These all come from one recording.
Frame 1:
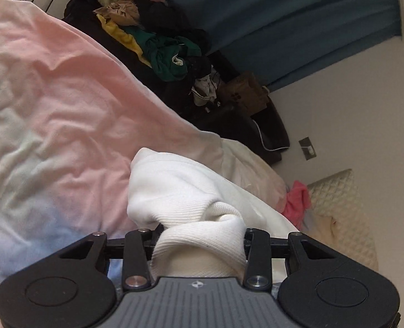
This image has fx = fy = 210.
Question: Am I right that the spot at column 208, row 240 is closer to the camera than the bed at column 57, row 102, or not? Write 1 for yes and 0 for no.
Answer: 1

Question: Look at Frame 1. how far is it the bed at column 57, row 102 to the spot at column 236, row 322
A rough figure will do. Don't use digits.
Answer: Two hundred seventy-three millimetres

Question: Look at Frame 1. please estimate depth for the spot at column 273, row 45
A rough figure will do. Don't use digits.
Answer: One thousand two hundred ninety millimetres

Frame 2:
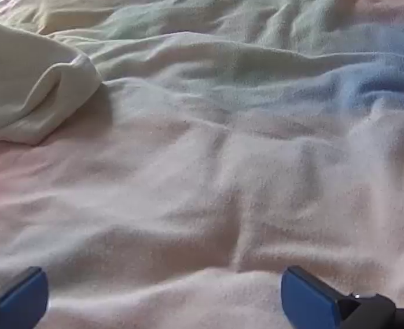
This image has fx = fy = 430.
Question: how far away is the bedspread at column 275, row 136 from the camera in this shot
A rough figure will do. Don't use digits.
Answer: Two hundred forty-four millimetres

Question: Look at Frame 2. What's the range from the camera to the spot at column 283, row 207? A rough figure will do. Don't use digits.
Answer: Two hundred millimetres

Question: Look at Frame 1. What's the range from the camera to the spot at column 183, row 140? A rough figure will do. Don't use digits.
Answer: Three hundred seventy-six millimetres

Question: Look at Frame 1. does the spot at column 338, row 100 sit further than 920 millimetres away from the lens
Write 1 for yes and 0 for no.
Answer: 1

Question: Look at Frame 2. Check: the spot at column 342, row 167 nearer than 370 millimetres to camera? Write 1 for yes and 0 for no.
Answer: 1

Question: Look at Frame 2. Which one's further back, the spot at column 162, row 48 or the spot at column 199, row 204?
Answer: The spot at column 162, row 48

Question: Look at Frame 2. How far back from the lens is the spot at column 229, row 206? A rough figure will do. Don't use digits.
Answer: Two hundred seven millimetres

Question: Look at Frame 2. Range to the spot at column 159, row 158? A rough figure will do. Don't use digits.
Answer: Two hundred forty-nine millimetres

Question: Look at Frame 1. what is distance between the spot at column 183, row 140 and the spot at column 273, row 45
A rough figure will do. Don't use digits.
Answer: One thousand three hundred sixty-seven millimetres

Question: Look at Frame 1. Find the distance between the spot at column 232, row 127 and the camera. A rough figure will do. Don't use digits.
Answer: One thousand thirty-two millimetres

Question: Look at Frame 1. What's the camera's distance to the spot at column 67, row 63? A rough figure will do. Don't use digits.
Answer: Two hundred thirteen millimetres

